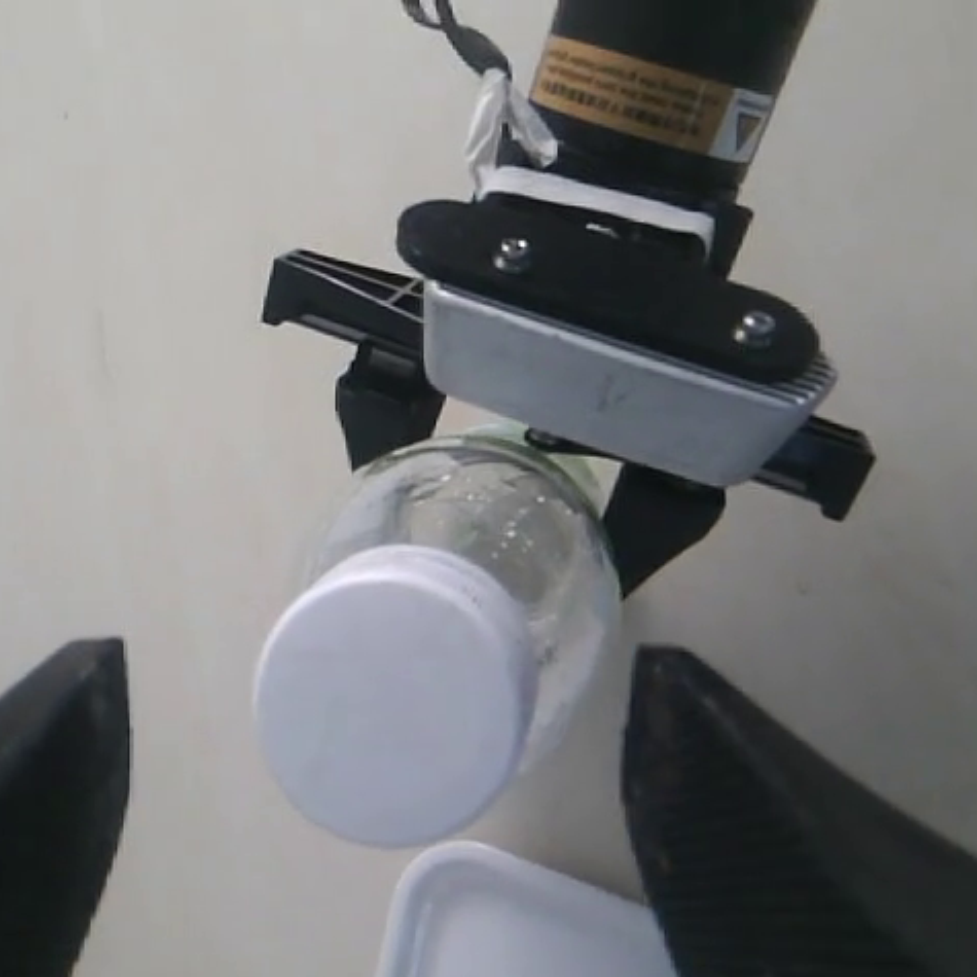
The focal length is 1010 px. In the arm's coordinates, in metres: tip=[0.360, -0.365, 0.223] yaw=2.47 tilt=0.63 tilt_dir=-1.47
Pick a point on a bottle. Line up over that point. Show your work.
Bottle: pixel (515, 525)
Where the gripper would land: (451, 695)
Gap right in the image: about -0.008 m (measured parallel to the ground, though from here the point appears right of the landing spot)
Gap up in the image: about 0.023 m
Image right, in the arm's axes = (cos(yaw), sin(yaw)) = (cos(2.47), sin(2.47)) = (-0.783, 0.622)
Image up, in the arm's axes = (-sin(yaw), cos(yaw)) = (-0.622, -0.783)
Move = gap right * image right + gap up * image up = -0.008 * (-0.783, 0.622) + 0.023 * (-0.622, -0.783) = (-0.008, -0.023) m
New position = tip + move = (0.360, -0.365) + (-0.008, -0.023) = (0.352, -0.388) m
Length of the move = sqrt((-0.008)^2 + (-0.023)^2) = 0.024 m
Lined up before the move (within 0.02 m)? 0.024 >= 0.02, so no
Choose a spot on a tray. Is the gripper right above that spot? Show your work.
Tray: pixel (525, 928)
Where the gripper would land: (451, 695)
Gap right in the image: about -0.067 m (measured parallel to the ground, though from here the point appears right of the landing spot)
Gap up in the image: about -0.116 m
Image right, in the arm's axes = (cos(yaw), sin(yaw)) = (cos(2.47), sin(2.47)) = (-0.783, 0.622)
Image up, in the arm's axes = (-sin(yaw), cos(yaw)) = (-0.622, -0.783)
Move = gap right * image right + gap up * image up = -0.067 * (-0.783, 0.622) + (-0.116) * (-0.622, -0.783) = (0.125, 0.049) m
New position = tip + move = (0.360, -0.365) + (0.125, 0.049) = (0.485, -0.316) m
Length of the move = sqrt(0.125^2 + 0.049^2) = 0.134 m
Lined up (within 0.02 m)? 0.134 >= 0.02, so no
